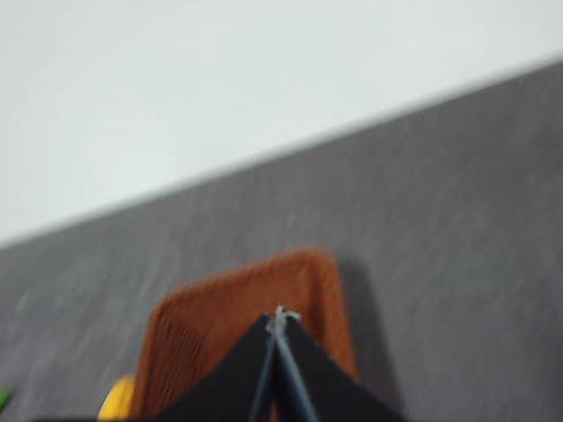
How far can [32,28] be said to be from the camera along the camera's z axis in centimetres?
65.8

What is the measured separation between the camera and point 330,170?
2.223 ft

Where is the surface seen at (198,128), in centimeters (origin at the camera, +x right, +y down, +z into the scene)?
(-12.1, -12.0, 74.4)

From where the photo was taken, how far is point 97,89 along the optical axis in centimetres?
70.7

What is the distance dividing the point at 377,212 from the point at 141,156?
387 mm

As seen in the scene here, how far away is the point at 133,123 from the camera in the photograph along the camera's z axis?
739mm

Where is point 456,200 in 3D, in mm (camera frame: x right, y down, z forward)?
(185, -11, 540)

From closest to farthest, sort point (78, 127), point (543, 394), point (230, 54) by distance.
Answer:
point (543, 394), point (230, 54), point (78, 127)

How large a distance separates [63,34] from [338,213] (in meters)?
0.420

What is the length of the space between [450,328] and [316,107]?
0.393 meters

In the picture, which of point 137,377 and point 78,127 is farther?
point 78,127

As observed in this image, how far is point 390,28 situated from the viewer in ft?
2.148

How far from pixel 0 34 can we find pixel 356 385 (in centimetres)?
73.0

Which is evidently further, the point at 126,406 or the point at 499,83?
the point at 499,83

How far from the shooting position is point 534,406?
35.5 cm

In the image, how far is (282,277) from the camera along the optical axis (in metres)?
0.500

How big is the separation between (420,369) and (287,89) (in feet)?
1.419

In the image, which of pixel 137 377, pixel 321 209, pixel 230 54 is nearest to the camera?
pixel 137 377

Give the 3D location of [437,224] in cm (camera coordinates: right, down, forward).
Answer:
(16.1, 1.4, 52.4)

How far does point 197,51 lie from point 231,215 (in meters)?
0.220

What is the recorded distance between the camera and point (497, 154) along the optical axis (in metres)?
0.572

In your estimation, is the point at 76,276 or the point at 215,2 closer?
the point at 215,2

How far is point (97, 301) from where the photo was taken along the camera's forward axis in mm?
644
